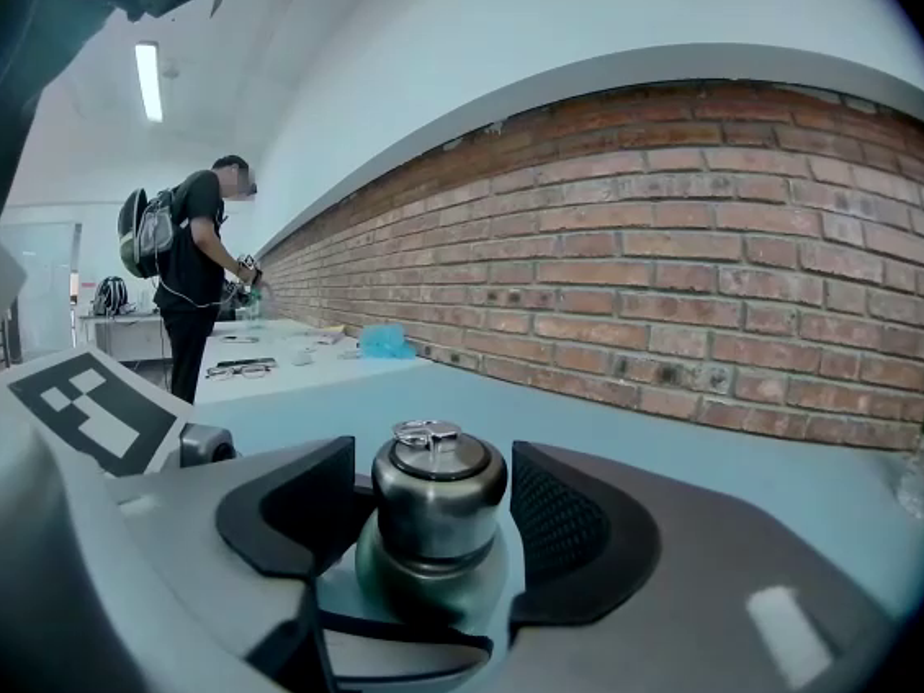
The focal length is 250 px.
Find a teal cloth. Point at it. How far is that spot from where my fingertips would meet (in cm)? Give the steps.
Where the fingertips would meet: at (416, 445), depth ≈ 10.7 cm
Teal cloth: at (388, 344), depth ≈ 72.6 cm
Forward = object depth - fingertip depth = 72.6 - 10.7 = 61.9 cm
Right of the fingertips ≈ -12.1 cm
Down from the fingertips ≈ -0.8 cm
Distance = √(forward² + right² + down²) = √(61.9² + (-12.1)² + (-0.8)²) = 63.1 cm
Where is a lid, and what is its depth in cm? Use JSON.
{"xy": [439, 487], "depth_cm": 6.9}
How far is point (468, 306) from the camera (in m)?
0.638
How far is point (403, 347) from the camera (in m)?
0.734
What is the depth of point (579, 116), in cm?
39.0
